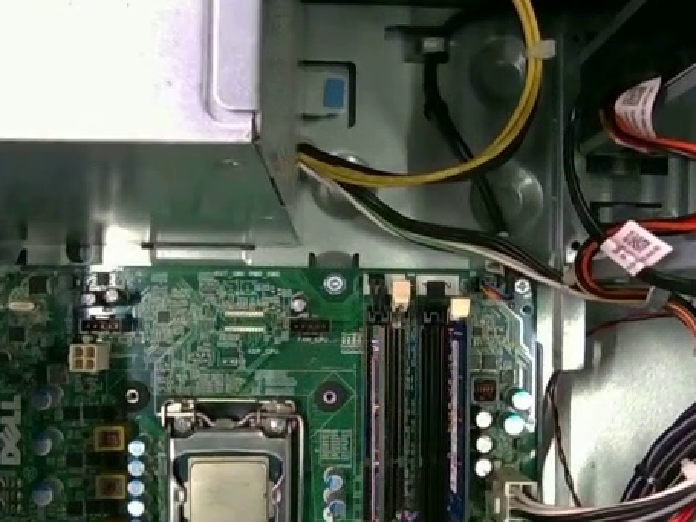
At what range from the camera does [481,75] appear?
255 millimetres

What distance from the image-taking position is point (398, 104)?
25.2 cm

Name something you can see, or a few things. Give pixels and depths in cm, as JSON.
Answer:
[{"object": "green motherboard", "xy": [25, 378], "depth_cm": 22.7}, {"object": "square silver socket", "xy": [230, 499], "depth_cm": 22.0}]

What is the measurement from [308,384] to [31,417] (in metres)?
0.107

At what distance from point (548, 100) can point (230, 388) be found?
17.2cm

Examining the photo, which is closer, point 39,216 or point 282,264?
point 39,216

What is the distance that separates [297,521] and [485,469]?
73 mm

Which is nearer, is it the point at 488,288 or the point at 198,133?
the point at 198,133

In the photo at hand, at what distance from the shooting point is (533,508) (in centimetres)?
19.9

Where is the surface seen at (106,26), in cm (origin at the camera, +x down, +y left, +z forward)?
(-3.5, 3.6, 9.4)

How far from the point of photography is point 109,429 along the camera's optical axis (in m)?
0.218

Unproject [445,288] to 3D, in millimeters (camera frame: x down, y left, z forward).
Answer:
(11, -38, 234)

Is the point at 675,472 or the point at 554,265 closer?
the point at 675,472

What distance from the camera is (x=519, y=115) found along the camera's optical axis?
186 millimetres

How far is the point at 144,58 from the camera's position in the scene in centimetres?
9.4

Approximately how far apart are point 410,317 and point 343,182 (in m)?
0.056

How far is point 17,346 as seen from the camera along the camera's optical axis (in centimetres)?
22.8

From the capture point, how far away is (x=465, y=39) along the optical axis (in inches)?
10.06
